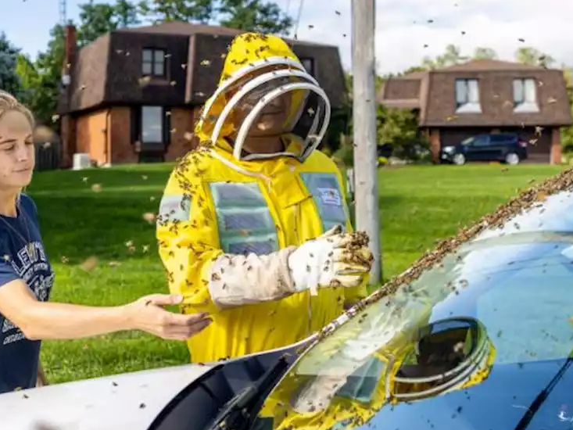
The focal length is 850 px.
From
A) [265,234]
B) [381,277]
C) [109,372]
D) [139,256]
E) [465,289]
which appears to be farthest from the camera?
[139,256]

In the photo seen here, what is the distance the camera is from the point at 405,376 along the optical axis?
159 cm

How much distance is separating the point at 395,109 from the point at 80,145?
1593 cm

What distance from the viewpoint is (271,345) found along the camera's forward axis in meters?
2.63

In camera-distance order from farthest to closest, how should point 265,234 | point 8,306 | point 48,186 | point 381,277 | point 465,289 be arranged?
point 48,186 → point 381,277 → point 265,234 → point 8,306 → point 465,289

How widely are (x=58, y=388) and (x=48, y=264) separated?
630 mm

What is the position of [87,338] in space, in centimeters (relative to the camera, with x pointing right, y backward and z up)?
(-157, -667, -98)

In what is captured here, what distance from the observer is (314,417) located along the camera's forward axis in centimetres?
157

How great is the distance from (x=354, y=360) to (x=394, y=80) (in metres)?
49.1

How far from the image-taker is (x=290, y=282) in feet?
7.68

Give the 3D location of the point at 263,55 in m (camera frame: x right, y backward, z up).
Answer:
(-0.08, -2.72, 0.52)

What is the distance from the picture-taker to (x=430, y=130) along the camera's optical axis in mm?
45856

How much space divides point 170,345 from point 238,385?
15.0 feet

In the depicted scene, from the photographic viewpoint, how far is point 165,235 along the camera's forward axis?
8.37 ft

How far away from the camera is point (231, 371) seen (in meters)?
2.04

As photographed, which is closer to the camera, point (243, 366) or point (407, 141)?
point (243, 366)

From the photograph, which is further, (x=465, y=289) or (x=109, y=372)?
(x=109, y=372)

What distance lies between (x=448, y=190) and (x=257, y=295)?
58.5 ft

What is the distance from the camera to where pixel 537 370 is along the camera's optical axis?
4.81 feet

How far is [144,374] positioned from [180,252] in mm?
386

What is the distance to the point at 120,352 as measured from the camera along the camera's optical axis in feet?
20.2

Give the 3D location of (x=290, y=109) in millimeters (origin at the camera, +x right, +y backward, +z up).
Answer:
(13, -2807, 350)

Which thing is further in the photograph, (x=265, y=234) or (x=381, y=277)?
(x=381, y=277)
